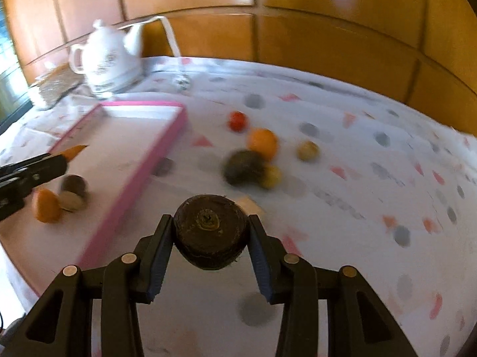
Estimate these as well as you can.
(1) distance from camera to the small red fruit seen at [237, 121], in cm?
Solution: 27.2cm from the camera.
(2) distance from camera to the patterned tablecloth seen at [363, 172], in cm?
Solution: 21.4cm from the camera.
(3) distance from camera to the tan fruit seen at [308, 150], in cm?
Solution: 22.8cm from the camera.
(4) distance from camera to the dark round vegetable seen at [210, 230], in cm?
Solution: 9.9cm from the camera.
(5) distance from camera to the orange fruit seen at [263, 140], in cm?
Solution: 22.4cm from the camera.
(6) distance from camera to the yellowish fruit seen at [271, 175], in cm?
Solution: 20.0cm from the camera.
